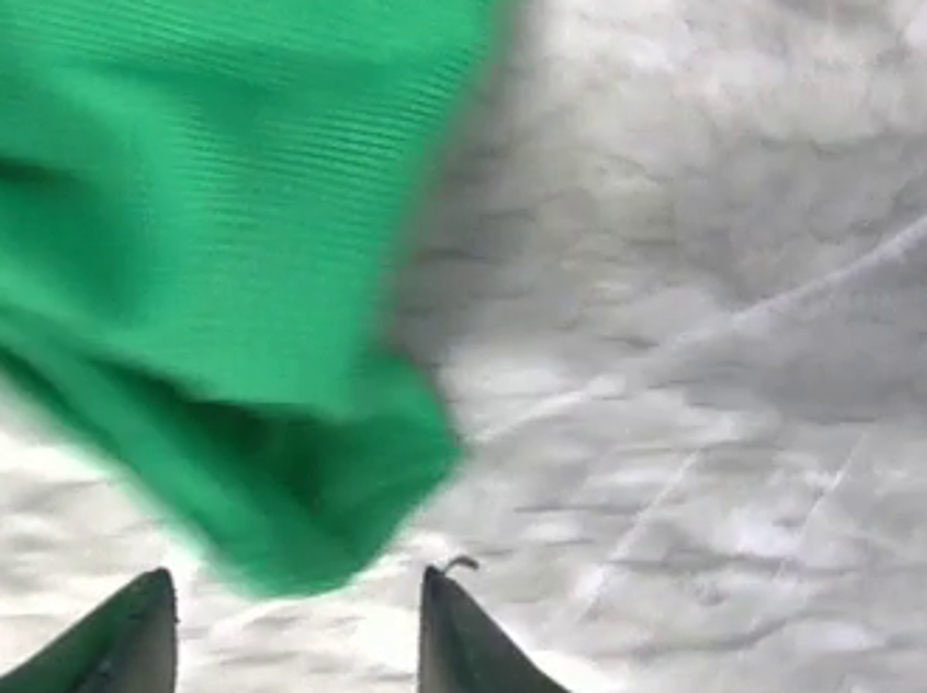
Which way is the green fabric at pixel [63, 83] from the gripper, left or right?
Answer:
left
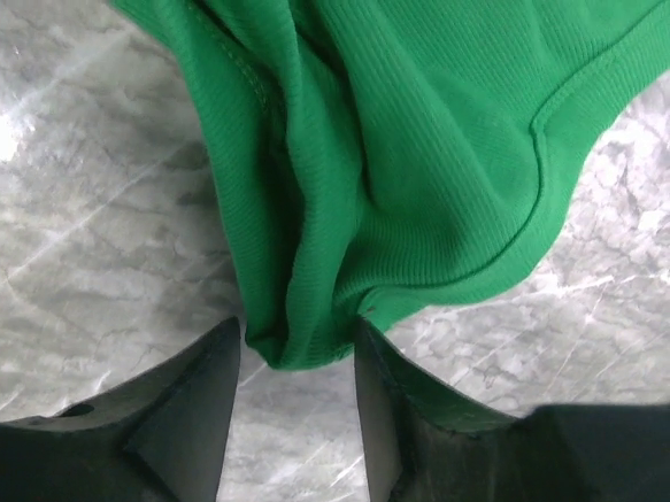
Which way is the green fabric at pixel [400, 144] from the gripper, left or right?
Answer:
right
